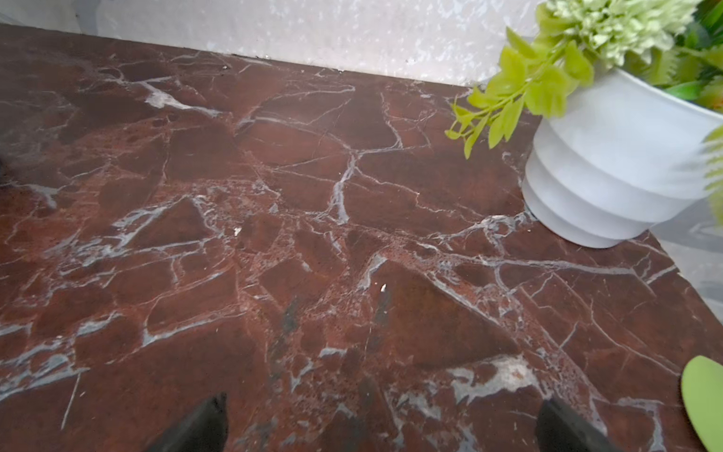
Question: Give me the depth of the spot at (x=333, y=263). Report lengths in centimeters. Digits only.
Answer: 20.7

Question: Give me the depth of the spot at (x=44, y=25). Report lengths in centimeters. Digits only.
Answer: 37.7

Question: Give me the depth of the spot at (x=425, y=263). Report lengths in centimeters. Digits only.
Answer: 21.6

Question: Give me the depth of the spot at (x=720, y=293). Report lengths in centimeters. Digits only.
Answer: 26.0

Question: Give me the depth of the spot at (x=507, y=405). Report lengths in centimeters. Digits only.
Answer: 16.3

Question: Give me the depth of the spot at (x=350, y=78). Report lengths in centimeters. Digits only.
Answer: 36.9

